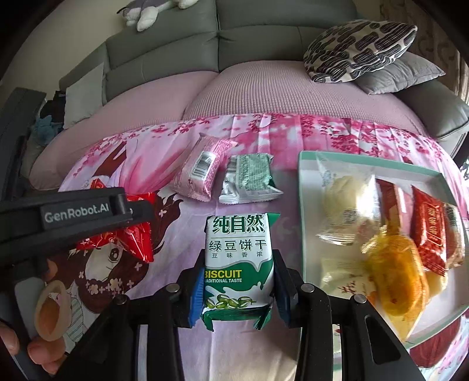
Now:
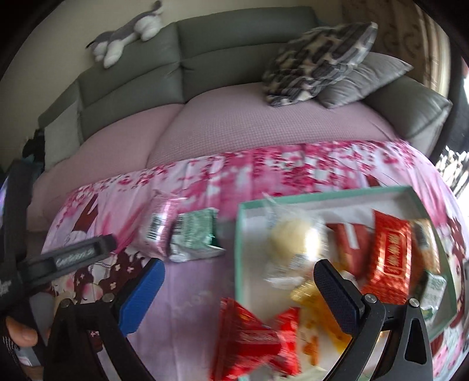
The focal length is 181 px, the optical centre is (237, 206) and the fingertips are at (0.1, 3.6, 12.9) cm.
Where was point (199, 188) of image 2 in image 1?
[248, 138]
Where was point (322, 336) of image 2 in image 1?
[378, 296]
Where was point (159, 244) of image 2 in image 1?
[205, 184]
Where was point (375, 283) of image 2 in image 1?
[422, 246]
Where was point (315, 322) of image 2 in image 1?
[373, 279]
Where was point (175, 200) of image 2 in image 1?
[226, 142]
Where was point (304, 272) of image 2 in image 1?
[355, 228]
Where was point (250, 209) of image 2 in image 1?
[307, 160]
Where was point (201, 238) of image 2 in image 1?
[259, 177]
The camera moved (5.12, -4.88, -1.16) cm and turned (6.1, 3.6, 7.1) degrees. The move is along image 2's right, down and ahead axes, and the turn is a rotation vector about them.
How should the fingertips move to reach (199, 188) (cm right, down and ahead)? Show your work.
In image 1: (248, 138)
Lens distortion: small
With the camera's turn undone = (248, 138) rotated by (-6.1, -3.6, -7.1) degrees = (229, 159)
Shift in x = 229 - 199 = 30 px
Pixels from centre = 229 - 237 = -8 px
Depth = (focal length * move right - pixels from centre * move ahead) / shift = (181 * 5.12 - (-8) * (-1.16)) / 30 = (926.72 - 9.28) / 30 = 917.44 / 30 = 30.6 cm
Right of the camera ≈ -6.6 cm
Down from the camera ≈ -3.2 cm
From the fingertips = (right, down, depth) - fingertips = (-6.6, -3.2, 30.6) - (0.1, 3.6, 12.9) = (-6.7, -6.8, 17.7) cm
Would the fingertips close on that exact spot? no
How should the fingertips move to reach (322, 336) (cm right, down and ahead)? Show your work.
In image 1: (378, 296)
Lens distortion: too large to triangulate
Estimated depth ≈ 12.5 cm
Right of the camera ≈ 8.1 cm
Down from the camera ≈ 12.3 cm
From the fingertips = (right, down, depth) - fingertips = (8.1, 12.3, 12.5) - (0.1, 3.6, 12.9) = (8.0, 8.7, -0.4) cm
Would the fingertips close on that exact spot? no
